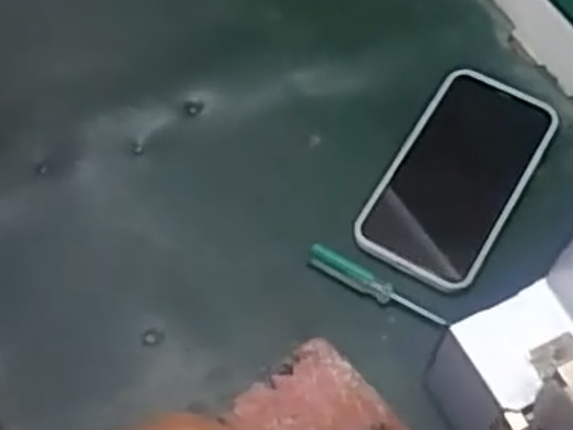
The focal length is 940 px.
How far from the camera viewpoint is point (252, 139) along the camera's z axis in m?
0.59

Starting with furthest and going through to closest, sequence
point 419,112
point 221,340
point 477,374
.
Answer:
point 419,112 > point 221,340 > point 477,374

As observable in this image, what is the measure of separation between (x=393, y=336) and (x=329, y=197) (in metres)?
0.09

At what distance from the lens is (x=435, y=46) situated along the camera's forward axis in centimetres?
61.6

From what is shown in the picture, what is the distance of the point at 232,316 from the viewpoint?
53.6 centimetres

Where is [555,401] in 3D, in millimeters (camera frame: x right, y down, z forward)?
(119, 83, 421)

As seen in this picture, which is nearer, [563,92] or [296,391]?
[296,391]

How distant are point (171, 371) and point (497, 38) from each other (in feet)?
1.02

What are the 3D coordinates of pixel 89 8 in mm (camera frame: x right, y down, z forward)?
(-140, -147, 657)

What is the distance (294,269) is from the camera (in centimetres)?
54.6

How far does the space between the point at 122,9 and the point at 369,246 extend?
251 millimetres

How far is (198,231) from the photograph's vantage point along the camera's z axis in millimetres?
562

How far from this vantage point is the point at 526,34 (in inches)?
25.16

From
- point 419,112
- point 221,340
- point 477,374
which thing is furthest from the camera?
point 419,112

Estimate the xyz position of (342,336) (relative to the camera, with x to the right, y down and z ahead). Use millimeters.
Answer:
(31, 68, 529)

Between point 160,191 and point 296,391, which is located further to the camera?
point 160,191

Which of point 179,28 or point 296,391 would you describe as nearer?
point 296,391

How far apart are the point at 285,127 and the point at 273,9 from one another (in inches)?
3.52

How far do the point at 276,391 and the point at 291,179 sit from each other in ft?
0.50

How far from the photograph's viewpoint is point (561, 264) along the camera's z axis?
18.08 inches

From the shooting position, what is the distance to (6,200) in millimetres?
562

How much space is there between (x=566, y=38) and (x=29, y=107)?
0.36 meters

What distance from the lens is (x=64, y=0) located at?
66.1cm
